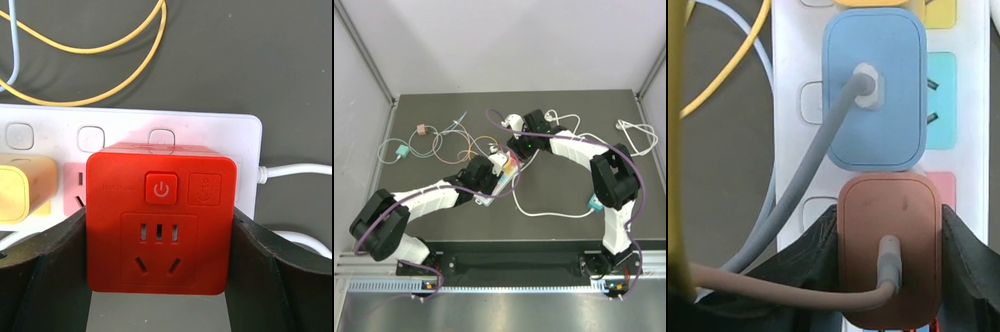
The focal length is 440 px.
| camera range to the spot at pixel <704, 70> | 8 in |
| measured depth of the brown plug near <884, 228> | 5 in |
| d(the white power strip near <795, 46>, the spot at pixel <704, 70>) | 2 in |
